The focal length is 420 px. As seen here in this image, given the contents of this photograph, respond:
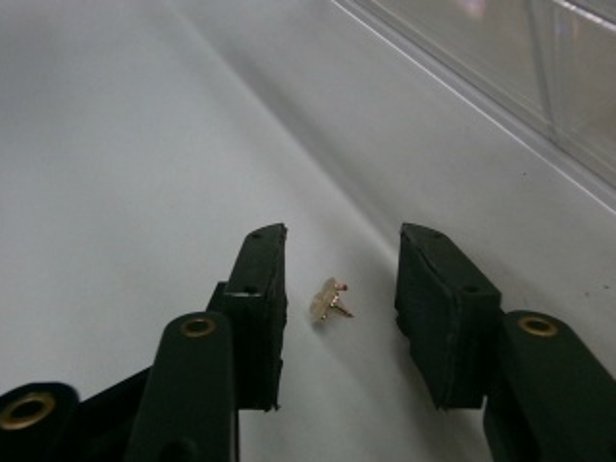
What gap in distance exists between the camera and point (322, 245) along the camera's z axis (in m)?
0.129

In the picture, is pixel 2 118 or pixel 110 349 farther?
pixel 2 118

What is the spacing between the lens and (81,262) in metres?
0.142

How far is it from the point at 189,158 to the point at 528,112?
0.120 meters

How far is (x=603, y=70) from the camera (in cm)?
14.2

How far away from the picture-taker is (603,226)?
0.117 meters

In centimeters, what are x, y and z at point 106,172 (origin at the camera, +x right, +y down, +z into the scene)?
(-7.7, -2.3, 16.0)

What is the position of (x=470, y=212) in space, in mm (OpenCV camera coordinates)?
(49, -6, 126)

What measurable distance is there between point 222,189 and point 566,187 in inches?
4.32

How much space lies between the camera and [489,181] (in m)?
0.130

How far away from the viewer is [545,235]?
0.119m

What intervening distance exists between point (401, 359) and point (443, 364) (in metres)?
0.037

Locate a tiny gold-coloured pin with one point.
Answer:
(330,301)

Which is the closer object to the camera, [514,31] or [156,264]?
[156,264]

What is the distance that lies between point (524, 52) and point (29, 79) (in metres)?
0.216

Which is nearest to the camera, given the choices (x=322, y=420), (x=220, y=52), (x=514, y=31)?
(x=322, y=420)

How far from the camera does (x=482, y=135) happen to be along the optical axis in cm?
13.9

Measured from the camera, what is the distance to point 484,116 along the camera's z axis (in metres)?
0.143
